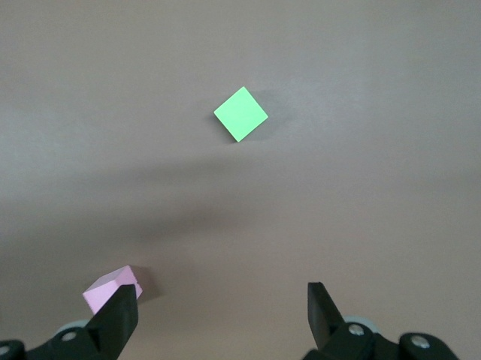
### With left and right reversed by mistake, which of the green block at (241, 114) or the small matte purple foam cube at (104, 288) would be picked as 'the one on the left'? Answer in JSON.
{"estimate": "the green block"}

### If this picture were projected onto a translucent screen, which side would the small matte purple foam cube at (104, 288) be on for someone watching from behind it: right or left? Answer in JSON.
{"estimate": "right"}

